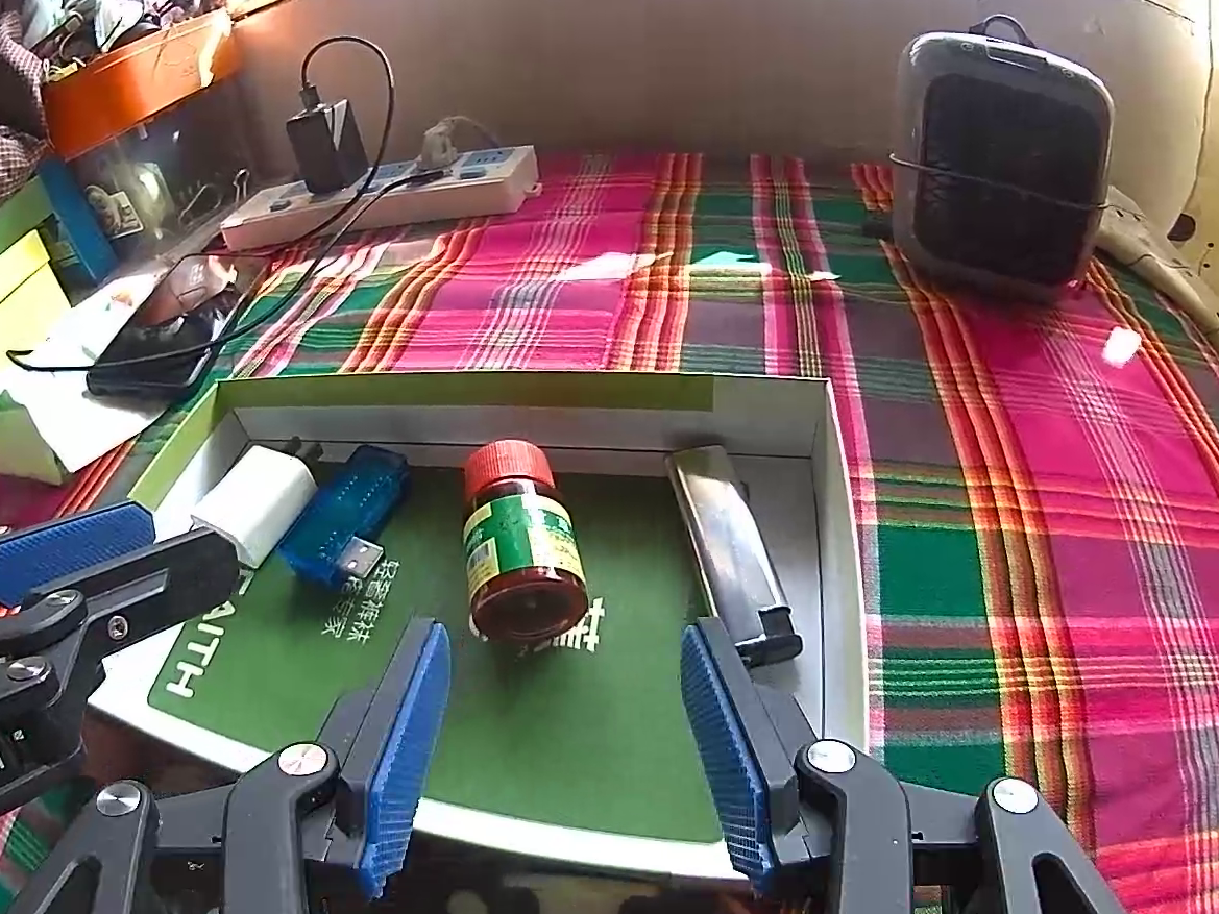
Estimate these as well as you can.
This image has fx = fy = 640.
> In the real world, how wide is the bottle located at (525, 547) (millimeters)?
Roughly 31 millimeters.
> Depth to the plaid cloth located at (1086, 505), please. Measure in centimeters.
It's about 17.9 centimeters away.
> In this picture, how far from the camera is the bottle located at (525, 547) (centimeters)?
16.5 centimeters or so.
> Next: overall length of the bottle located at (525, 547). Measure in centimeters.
Maybe 6.2 centimeters.
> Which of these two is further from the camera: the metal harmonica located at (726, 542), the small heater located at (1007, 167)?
I think the small heater.
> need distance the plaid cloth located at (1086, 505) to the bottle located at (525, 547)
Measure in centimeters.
Straight line: 20.5 centimeters.
